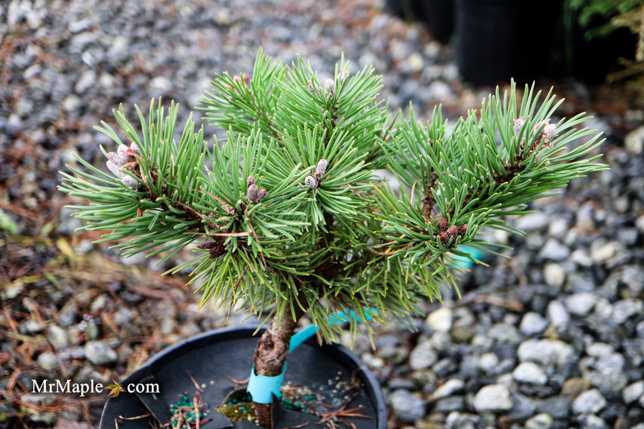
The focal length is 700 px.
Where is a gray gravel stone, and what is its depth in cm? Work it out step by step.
Pixel: (544, 352)
Edge pixels: (517, 350), (574, 352)
Apparent size = √((574 − 517)² + (352 − 350)²) = 57 px
True size ≈ 3.8 cm
Depth = focal length × true size ÷ apparent size = 700 × 3.8 ÷ 57 = 46.7 cm
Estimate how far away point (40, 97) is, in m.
0.58
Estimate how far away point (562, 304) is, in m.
0.50
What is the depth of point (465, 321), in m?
0.51
